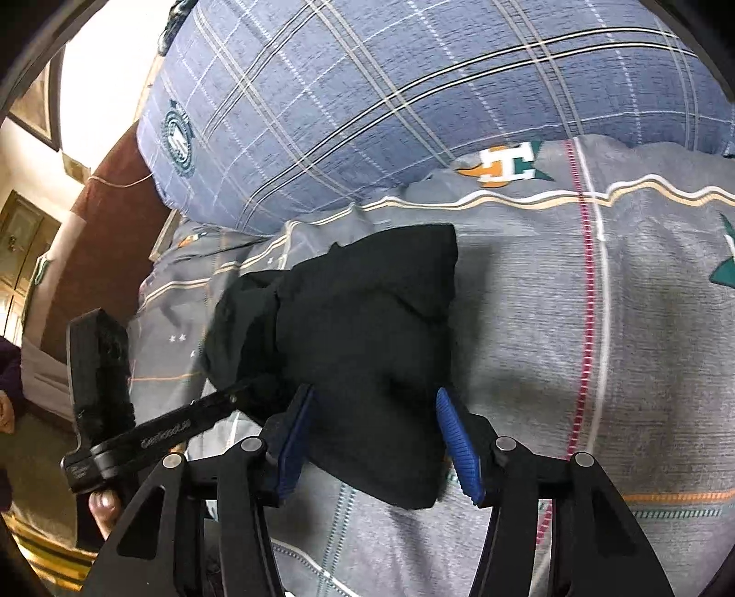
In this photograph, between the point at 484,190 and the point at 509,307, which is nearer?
the point at 509,307

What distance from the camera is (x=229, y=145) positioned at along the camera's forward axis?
352mm

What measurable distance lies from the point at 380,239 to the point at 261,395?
0.14m

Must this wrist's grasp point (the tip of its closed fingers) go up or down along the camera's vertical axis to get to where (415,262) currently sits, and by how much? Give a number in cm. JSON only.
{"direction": "up", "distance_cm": 6.4}

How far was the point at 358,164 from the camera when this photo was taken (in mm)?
322

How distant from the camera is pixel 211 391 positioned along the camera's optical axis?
41.2 centimetres

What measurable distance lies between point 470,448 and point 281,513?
0.23 metres

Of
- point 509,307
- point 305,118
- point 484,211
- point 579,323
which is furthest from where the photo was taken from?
point 305,118

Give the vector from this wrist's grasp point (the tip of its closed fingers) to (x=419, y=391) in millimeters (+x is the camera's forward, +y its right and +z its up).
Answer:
(9, 22, -2)

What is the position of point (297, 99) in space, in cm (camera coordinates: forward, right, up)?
(26.2, -9.3, 26.5)

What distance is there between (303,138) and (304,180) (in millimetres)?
72

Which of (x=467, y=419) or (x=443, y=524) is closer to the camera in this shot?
(x=467, y=419)

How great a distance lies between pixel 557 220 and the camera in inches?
6.57

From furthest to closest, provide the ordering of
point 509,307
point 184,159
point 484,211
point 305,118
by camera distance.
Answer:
point 184,159 → point 305,118 → point 484,211 → point 509,307

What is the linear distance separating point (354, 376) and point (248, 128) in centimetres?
38.7

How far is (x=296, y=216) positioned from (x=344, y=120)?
0.21 m

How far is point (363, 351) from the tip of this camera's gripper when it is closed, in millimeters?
31

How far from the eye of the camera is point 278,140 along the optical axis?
32.1 cm

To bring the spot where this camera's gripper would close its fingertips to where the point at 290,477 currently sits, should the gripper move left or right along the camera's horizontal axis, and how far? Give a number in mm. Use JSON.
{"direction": "left", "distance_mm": 26}

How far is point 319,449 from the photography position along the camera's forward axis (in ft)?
0.52

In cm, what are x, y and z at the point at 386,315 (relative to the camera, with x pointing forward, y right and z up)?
(14.8, 0.7, 0.0)

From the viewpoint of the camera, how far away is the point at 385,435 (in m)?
0.14

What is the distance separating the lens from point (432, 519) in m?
0.14

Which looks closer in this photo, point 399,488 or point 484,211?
point 399,488

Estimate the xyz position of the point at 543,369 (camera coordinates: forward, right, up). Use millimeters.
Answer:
(137, 96, -31)

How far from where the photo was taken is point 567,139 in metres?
0.19

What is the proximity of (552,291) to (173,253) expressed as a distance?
2.335ft
